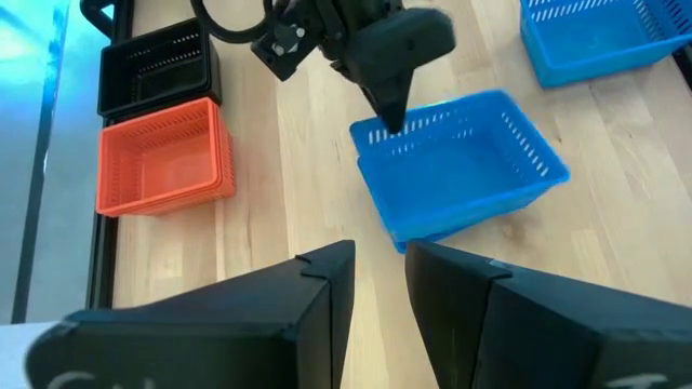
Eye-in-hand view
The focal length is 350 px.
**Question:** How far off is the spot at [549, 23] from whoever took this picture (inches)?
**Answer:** 17 inches.

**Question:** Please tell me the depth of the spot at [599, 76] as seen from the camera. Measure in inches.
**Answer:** 16 inches.

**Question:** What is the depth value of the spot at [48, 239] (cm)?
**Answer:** 158 centimetres.

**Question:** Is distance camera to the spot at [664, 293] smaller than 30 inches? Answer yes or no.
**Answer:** Yes.

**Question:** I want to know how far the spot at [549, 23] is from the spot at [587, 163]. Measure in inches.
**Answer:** 7 inches.

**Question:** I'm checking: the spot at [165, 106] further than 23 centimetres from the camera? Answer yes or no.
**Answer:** Yes.

